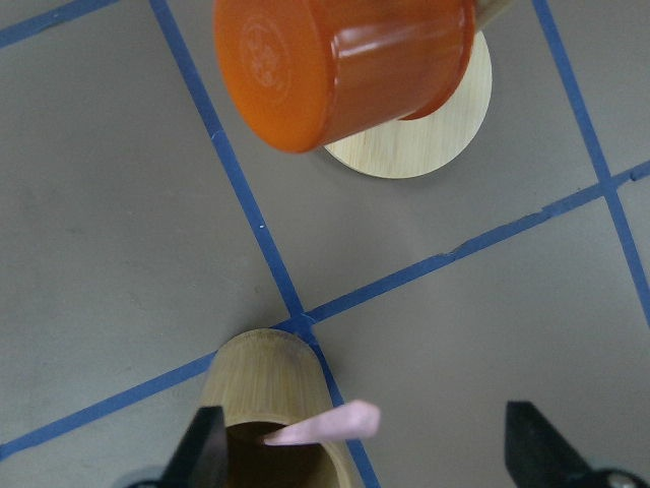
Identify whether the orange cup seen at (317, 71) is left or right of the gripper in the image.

Left

